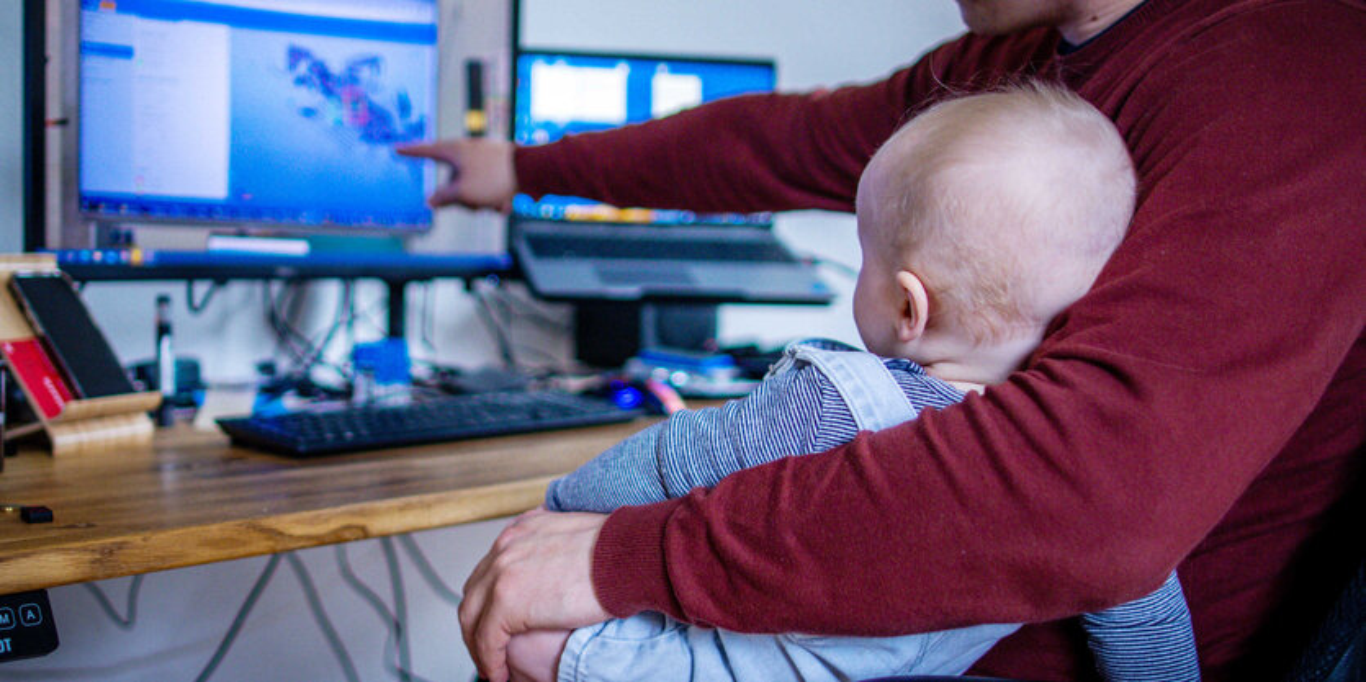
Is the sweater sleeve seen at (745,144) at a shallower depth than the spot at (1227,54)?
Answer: no
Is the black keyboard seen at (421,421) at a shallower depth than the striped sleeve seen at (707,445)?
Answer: no
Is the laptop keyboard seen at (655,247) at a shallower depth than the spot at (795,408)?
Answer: no
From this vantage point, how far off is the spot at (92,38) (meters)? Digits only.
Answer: 1.27
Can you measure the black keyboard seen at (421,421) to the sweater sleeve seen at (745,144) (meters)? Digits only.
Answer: 0.41
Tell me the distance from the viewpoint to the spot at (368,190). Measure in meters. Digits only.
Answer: 1.43
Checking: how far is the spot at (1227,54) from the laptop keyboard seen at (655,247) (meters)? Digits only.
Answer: 0.85
